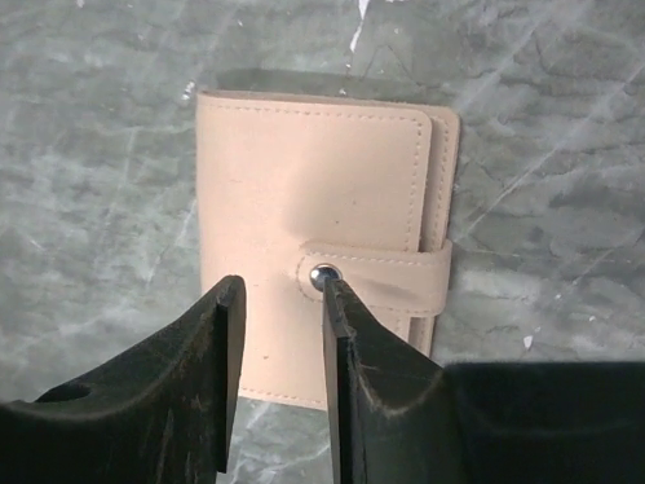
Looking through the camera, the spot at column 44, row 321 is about 23.6 centimetres away.
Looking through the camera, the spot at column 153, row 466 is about 6.4 centimetres away.
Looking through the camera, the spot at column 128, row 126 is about 19.3 centimetres away.
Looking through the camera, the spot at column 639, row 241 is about 17.0 centimetres away.
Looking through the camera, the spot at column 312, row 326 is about 19.1 centimetres away.
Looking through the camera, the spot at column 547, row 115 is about 16.2 centimetres away.
